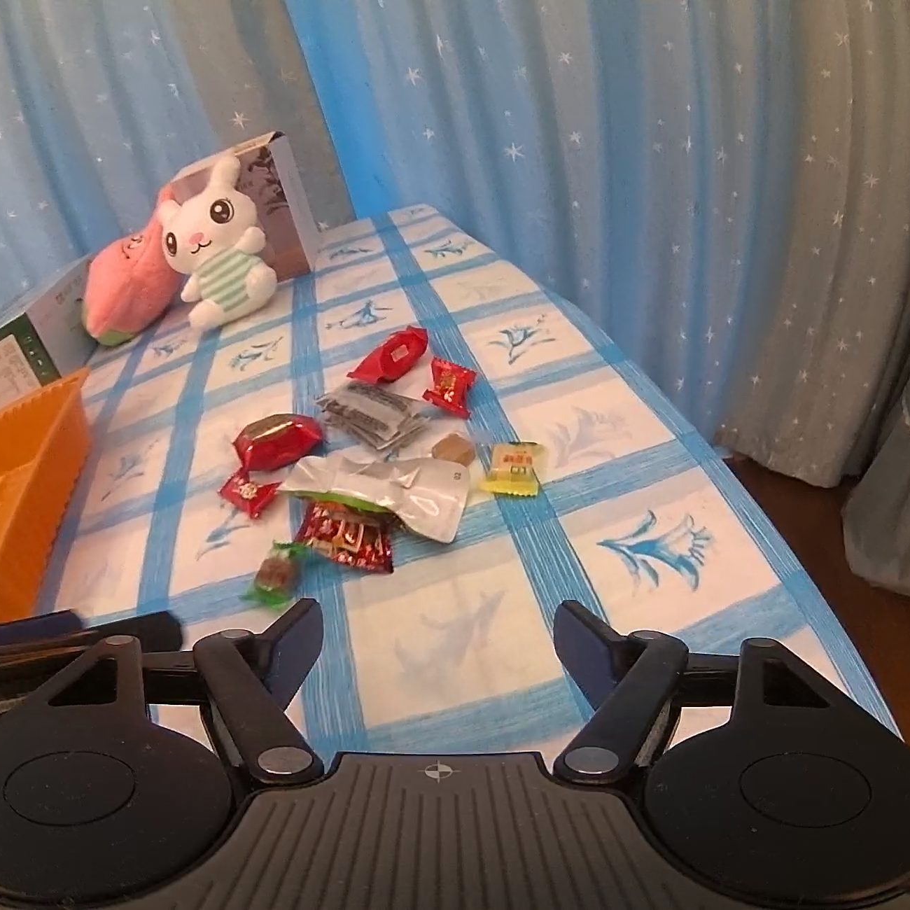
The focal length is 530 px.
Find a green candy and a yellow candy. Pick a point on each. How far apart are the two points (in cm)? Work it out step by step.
Green candy: pixel (275, 578), depth: about 27.3 cm
Yellow candy: pixel (513, 470), depth: about 29.6 cm
Gap in the image plane: about 14.3 cm
Depth gap = 29.6 - 27.3 = 2.3 cm
Total distance = sqrt(gap in the image plane^2 + depth gap^2) = sqrt(14.3^2 + 2.3^2) = 14.5 cm
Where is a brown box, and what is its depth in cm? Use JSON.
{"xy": [278, 204], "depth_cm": 54.4}
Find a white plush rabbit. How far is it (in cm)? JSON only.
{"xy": [219, 260], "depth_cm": 50.4}
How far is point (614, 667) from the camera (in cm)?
9.3
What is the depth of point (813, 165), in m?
0.639
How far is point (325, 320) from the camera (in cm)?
49.6
